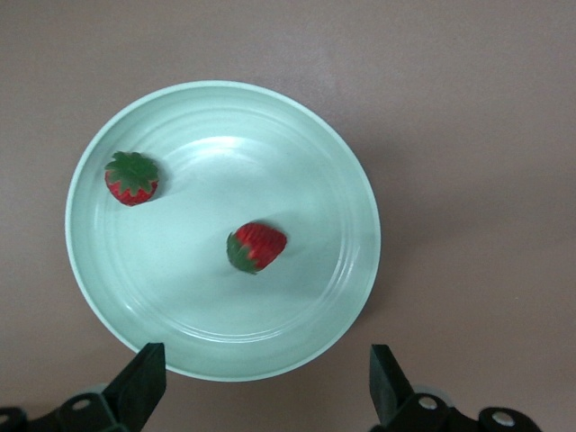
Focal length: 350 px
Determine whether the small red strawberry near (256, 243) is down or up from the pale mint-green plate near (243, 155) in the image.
down
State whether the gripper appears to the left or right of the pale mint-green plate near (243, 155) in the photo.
right
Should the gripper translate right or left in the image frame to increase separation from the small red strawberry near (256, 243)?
right
